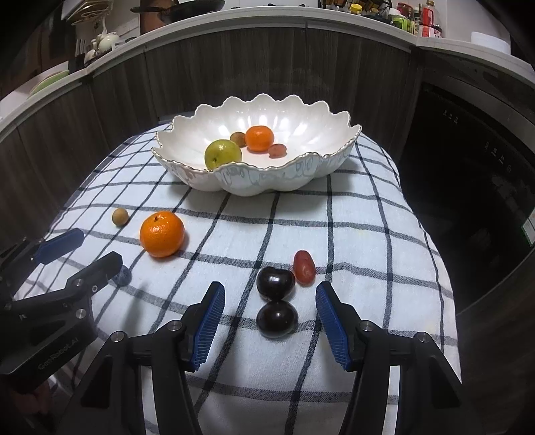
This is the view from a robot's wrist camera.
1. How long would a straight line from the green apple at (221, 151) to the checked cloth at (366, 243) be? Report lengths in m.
0.189 meters
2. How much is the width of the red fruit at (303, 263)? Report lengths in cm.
1.8 centimeters
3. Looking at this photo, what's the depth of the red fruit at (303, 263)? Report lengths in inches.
6.4 inches
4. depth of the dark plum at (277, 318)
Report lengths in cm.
12.4 centimeters
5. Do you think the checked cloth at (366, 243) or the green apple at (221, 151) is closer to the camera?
the checked cloth
